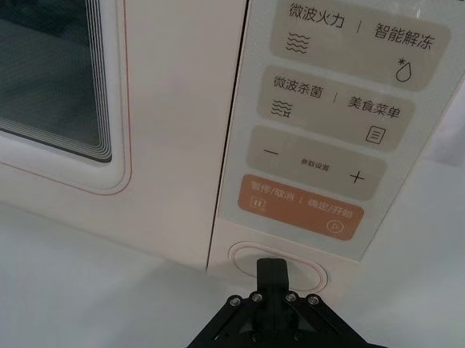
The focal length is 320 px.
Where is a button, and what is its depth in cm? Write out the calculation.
Pixel: (282, 154)
Endpoints: (250, 145), (379, 182)
Size in pixels = sqrt((379 - 250)^2 + (182 - 145)^2) = 134 px
Actual size ≈ 5.8 cm
Depth = focal length * actual size / size in pixels = 320 * 5.8 / 134 = 13.9 cm
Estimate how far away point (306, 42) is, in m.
0.113
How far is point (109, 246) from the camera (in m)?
0.214
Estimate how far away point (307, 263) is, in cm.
17.0
